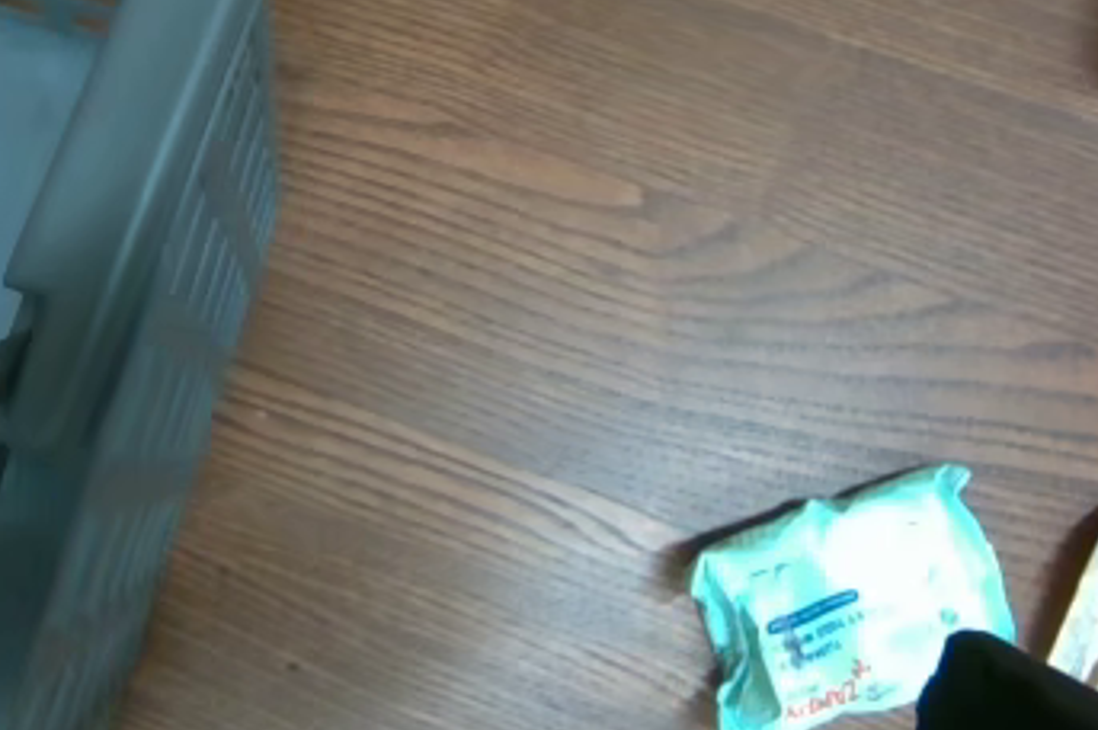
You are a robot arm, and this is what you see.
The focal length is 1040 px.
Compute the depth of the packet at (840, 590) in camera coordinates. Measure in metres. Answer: 0.366 metres or so.
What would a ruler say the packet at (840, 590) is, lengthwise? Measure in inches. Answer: It's about 4.1 inches long.
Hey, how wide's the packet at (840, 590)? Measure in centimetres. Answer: Maybe 7.4 centimetres.
